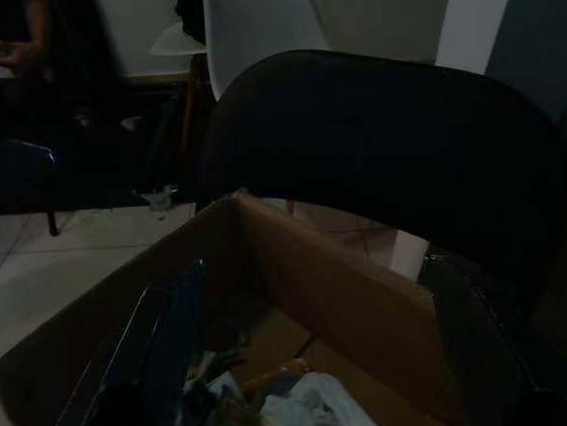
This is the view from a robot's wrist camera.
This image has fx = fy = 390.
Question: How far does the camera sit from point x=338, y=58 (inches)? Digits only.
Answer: 18

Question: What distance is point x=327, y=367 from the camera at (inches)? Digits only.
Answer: 17

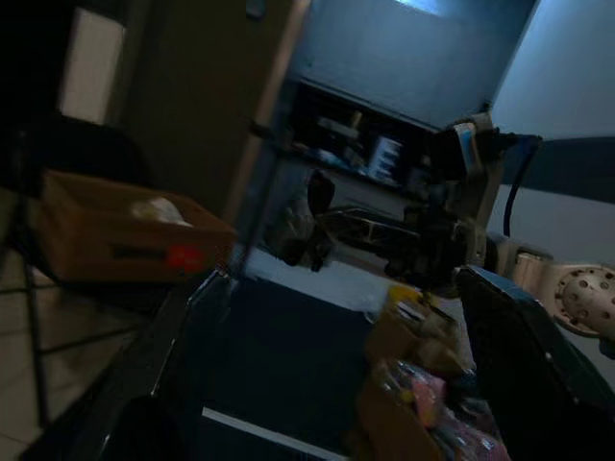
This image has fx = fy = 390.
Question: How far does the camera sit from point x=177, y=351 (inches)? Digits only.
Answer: 3

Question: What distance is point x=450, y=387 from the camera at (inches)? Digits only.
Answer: 43

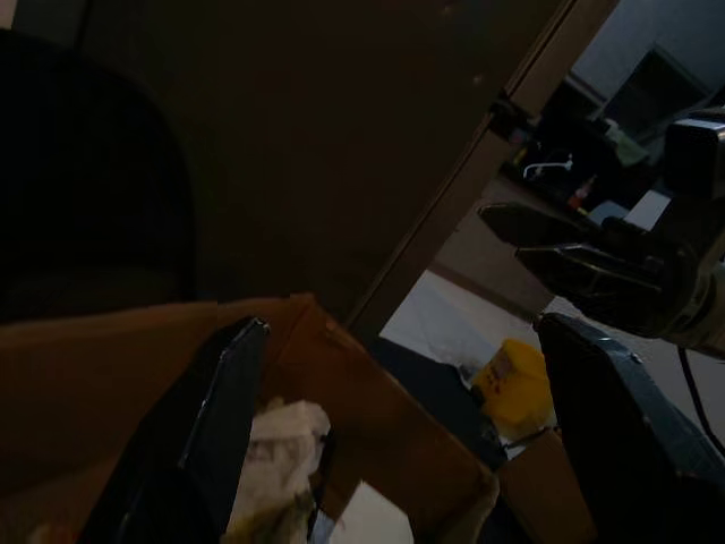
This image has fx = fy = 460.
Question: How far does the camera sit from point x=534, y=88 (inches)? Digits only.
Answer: 26

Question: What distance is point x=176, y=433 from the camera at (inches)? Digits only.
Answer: 3

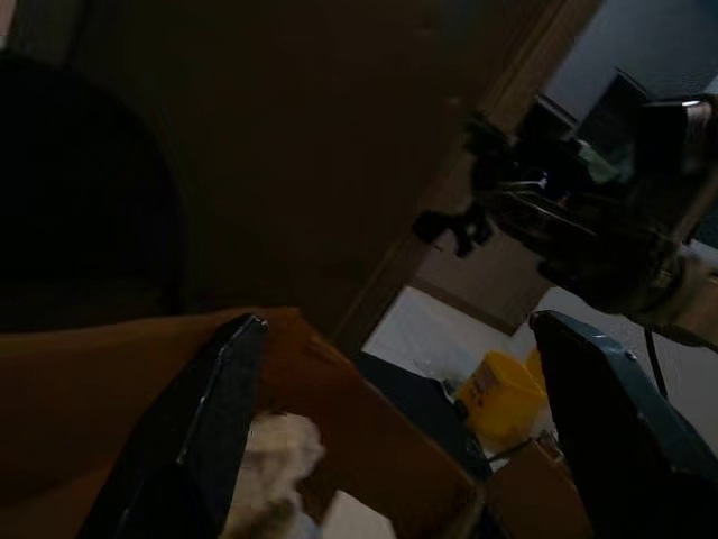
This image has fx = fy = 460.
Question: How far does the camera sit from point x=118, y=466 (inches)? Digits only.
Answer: 3

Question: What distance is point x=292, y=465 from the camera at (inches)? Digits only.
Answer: 16

